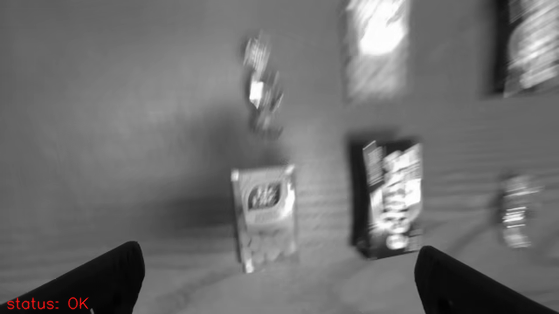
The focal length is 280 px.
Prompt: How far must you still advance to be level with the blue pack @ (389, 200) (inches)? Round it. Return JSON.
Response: {"value_in": 3}

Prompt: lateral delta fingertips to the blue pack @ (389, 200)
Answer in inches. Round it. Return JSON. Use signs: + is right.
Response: {"right_in": 3}

